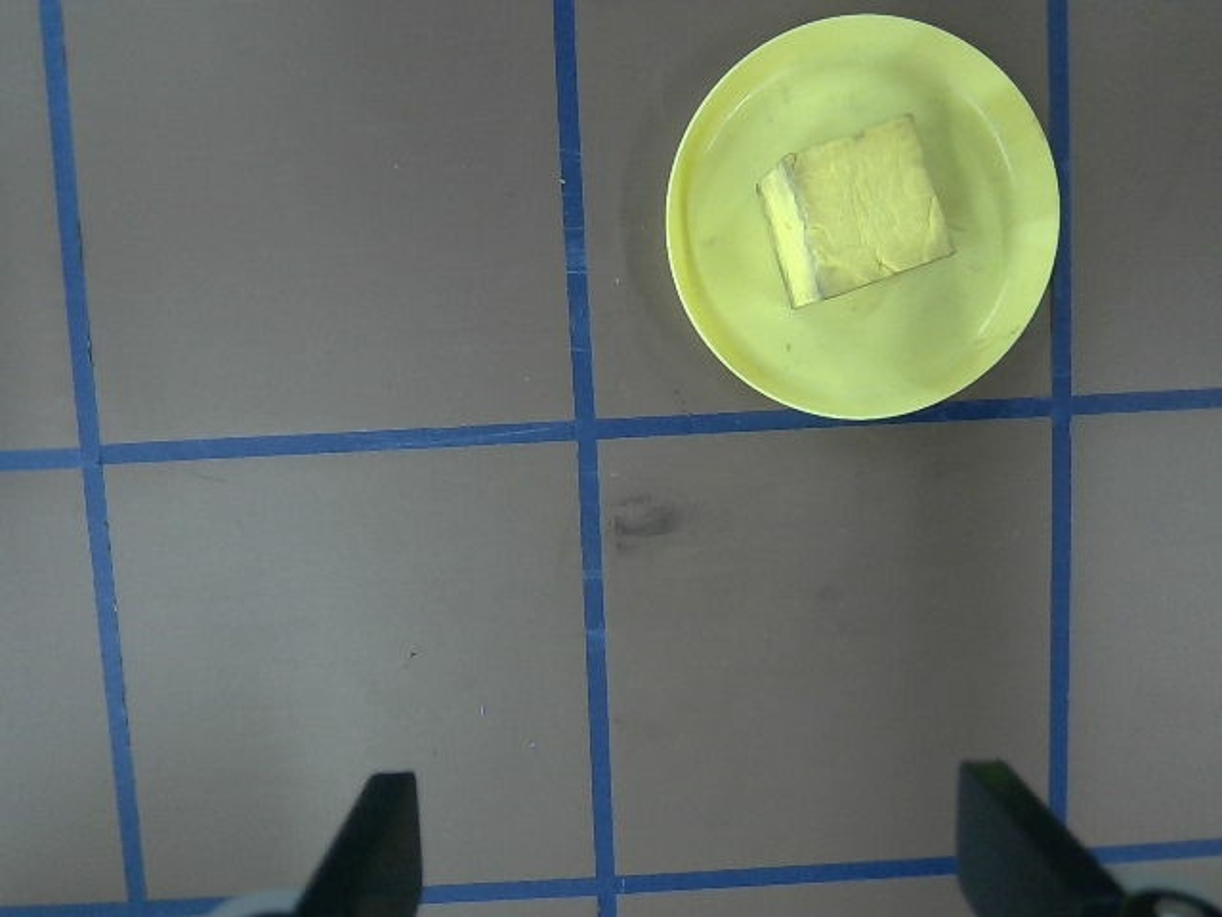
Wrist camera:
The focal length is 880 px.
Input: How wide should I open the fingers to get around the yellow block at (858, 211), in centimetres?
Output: about 7.6 cm
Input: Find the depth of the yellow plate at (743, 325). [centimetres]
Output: about 43.2 cm
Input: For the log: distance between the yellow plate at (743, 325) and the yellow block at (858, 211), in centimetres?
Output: about 8.2 cm
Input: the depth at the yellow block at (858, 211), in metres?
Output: about 0.371 m
